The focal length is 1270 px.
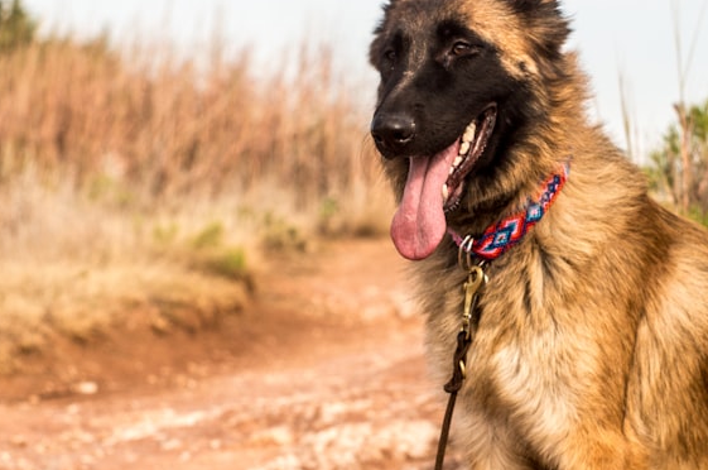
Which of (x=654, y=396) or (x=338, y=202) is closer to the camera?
(x=654, y=396)

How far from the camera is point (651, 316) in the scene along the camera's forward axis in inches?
166

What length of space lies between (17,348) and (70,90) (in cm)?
895

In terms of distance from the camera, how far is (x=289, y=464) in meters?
8.10

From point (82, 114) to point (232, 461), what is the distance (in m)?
11.3

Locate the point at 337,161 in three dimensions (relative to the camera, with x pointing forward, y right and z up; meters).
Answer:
(19.64, -0.25, 1.14)

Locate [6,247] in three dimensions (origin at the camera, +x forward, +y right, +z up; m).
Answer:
(13.06, -3.50, -0.12)

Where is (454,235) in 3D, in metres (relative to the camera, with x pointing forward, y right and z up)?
(4.22, 0.34, 0.00)

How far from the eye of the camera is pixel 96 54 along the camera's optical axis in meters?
21.0

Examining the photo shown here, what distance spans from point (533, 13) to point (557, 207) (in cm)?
70

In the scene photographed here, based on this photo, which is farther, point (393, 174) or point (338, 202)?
point (338, 202)

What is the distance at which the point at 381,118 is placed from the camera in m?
3.96

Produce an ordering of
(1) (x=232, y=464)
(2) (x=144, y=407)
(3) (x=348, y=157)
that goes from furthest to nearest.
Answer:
(3) (x=348, y=157) → (2) (x=144, y=407) → (1) (x=232, y=464)

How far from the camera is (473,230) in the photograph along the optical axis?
4.28 meters

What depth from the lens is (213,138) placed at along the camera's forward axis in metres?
19.1

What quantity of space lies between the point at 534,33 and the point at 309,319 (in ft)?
28.5

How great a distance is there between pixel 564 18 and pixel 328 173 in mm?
15108

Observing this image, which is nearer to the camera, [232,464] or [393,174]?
[393,174]

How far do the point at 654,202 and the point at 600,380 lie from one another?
845 millimetres

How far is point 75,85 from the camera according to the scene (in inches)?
754

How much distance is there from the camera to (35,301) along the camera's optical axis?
37.3 feet

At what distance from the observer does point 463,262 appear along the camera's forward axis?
4240 millimetres

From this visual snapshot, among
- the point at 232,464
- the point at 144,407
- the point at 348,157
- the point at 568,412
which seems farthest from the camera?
the point at 348,157
